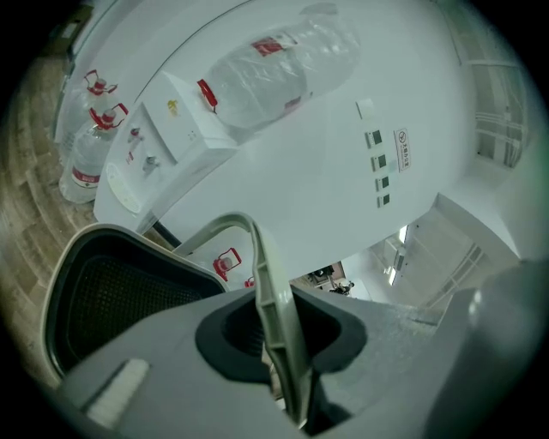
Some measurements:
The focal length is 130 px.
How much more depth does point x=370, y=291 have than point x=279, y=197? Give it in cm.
around 328.0 cm
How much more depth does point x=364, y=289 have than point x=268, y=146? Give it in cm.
around 357.2 cm
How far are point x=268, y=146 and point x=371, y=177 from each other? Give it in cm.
around 56.5 cm
